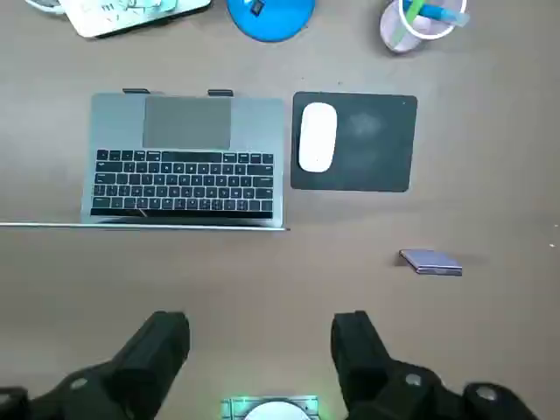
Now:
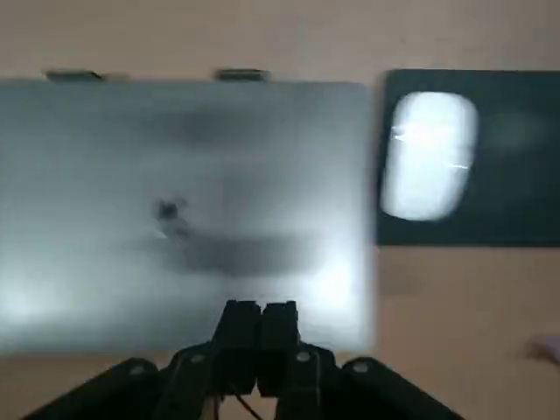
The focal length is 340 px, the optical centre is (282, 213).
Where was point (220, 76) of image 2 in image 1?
[208, 93]
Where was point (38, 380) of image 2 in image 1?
[90, 275]
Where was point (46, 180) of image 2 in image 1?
[119, 141]
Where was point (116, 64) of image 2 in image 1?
[156, 86]
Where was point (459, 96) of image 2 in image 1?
[329, 105]
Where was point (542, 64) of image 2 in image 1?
[370, 91]
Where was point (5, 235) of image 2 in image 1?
[96, 168]
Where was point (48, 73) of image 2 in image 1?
[124, 90]
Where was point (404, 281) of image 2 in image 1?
[310, 210]
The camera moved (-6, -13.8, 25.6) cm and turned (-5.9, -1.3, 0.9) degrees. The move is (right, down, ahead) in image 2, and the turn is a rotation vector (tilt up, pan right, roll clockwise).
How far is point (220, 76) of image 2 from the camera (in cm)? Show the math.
Match in image 1: (208, 93)
Lens distortion: small
With the camera's turn undone = (208, 93) rotated by (5.9, 1.3, -0.9) degrees = (211, 54)
Parallax in y = 54 − 76 = -22 px
Pixels from centre = 54 − 213 = -159 px
Depth = (focal length × move down − pixels from centre × move ahead) ÷ parallax = (340 × (-13.8) − (-159) × 25.6) ÷ (-22) = (-4692 − (-4070.4)) ÷ (-22) = -621.6 ÷ (-22) = 28.3 cm
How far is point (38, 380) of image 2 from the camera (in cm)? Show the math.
Match in image 1: (90, 275)
Lens distortion: small
With the camera's turn undone = (90, 275) rotated by (5.9, 1.3, -0.9) degrees = (103, 242)
Parallax in y = 242 − 380 = -138 px
Pixels from centre = 242 − 213 = 29 px
Depth = (focal length × move down − pixels from centre × move ahead) ÷ parallax = (340 × (-13.8) − 29 × 25.6) ÷ (-138) = (-4692 − 742.4) ÷ (-138) = -5434.4 ÷ (-138) = 39.4 cm
